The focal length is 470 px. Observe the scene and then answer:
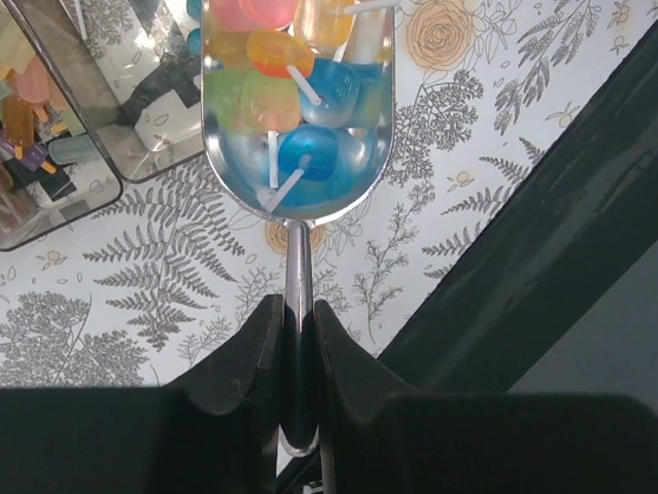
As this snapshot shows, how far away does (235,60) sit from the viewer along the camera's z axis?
0.122 meters

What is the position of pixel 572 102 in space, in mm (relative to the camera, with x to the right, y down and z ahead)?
(154, -92, 302)

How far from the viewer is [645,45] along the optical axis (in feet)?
0.965

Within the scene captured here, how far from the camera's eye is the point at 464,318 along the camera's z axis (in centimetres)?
36.4

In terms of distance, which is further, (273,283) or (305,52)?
(273,283)

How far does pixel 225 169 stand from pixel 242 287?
0.670 ft

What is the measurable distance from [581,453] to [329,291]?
11.95 inches

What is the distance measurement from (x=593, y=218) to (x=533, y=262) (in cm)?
5.1

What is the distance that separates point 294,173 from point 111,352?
0.883 feet

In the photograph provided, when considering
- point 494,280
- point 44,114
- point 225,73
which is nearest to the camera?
point 225,73

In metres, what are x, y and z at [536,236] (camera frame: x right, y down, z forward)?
(0.149, -0.007, 0.342)

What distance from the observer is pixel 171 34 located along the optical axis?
0.249 meters

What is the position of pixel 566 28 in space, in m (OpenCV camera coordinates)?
(0.141, -0.129, 0.282)

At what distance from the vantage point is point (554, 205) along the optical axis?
13.11 inches

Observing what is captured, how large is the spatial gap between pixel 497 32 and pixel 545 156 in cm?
8.9

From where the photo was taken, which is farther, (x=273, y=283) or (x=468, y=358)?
(x=468, y=358)

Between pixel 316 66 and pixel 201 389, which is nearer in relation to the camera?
pixel 201 389

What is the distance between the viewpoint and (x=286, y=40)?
0.122 meters

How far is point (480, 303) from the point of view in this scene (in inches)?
14.16

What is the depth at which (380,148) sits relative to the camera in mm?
131

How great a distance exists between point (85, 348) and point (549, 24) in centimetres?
37.1

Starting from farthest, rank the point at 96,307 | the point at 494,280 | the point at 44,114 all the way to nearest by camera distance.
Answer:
the point at 494,280 → the point at 96,307 → the point at 44,114

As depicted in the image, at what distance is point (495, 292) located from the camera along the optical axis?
14.08 inches
